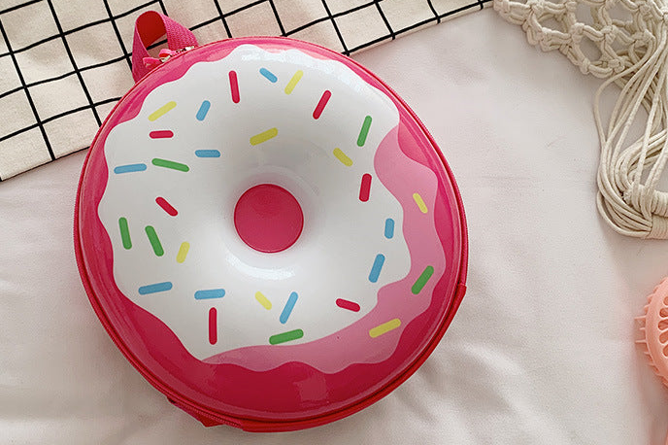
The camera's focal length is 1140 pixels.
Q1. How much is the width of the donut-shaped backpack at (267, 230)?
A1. Looks like 29.3 cm.

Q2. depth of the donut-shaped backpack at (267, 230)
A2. That's 77.5 cm.

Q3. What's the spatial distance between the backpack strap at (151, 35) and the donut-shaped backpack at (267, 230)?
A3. Close to 19.9 cm.

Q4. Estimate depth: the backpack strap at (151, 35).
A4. The camera is 87.5 cm from the backpack strap at (151, 35).

